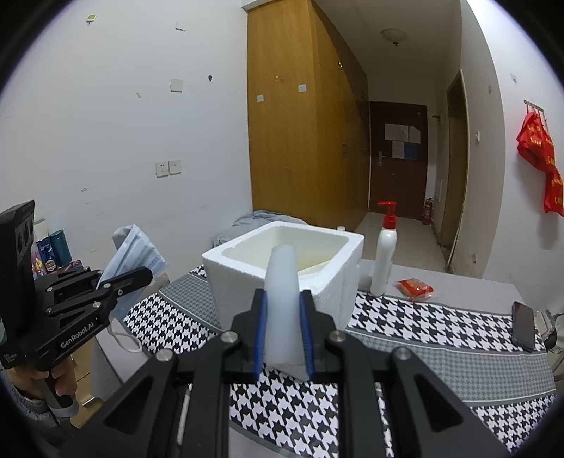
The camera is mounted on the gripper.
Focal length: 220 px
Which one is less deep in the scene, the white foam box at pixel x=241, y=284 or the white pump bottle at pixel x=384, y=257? The white foam box, I think.
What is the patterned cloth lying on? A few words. on the table
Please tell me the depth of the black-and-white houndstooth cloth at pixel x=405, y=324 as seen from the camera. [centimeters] 33.7 centimeters from the camera.
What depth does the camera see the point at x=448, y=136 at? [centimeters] 191.8 centimeters, roughly.
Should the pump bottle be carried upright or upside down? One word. Upright
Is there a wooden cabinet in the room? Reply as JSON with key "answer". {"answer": "yes"}
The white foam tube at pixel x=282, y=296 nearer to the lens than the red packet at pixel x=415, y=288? Yes.
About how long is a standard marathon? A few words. about 42 kilometres
